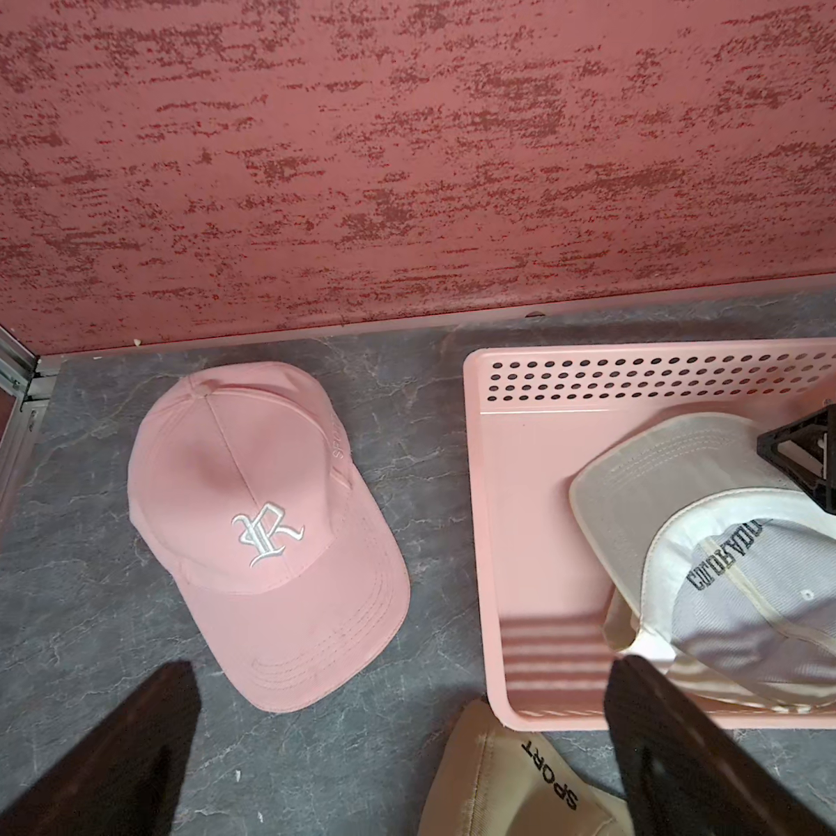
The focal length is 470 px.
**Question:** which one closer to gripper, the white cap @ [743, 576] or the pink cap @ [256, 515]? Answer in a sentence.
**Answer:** Closer one's the pink cap.

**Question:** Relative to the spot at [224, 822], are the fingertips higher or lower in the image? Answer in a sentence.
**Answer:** The fingertips are higher in the image.

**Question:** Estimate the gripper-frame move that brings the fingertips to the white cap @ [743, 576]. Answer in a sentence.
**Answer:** Move 267 mm right, 183 mm down and 212 mm forward.

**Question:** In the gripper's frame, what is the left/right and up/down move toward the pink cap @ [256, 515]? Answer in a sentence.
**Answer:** To center the pink cap @ [256, 515] on the tool axis, the gripper moves 101 mm left and 118 mm down.

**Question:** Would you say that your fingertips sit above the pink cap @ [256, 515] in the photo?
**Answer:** No.

